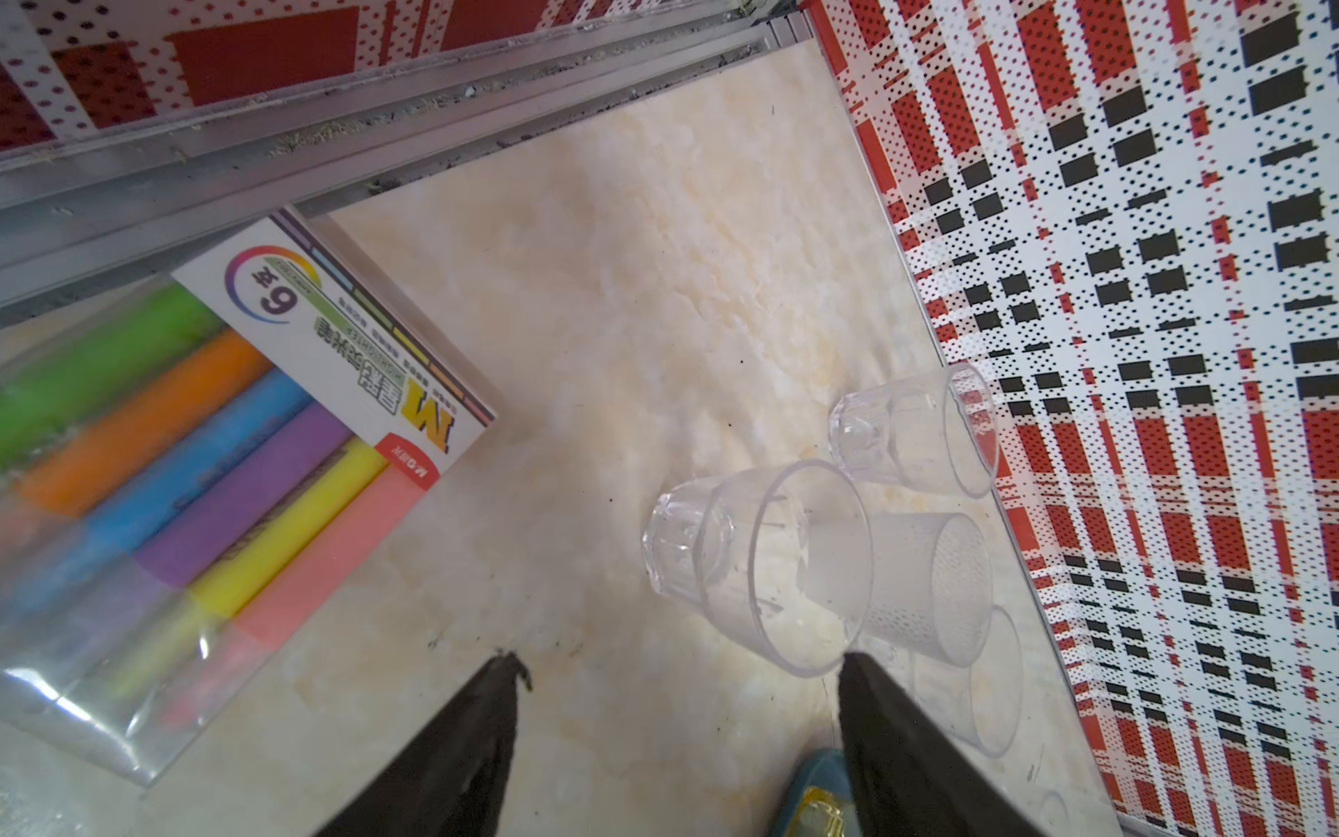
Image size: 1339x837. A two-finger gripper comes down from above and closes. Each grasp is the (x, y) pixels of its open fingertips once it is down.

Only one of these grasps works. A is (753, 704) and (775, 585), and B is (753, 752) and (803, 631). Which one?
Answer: A

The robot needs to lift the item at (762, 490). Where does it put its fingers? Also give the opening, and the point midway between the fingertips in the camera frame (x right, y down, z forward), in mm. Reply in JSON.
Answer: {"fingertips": [[725, 462], [757, 671]], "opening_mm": 90, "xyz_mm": [29, 65, 214]}

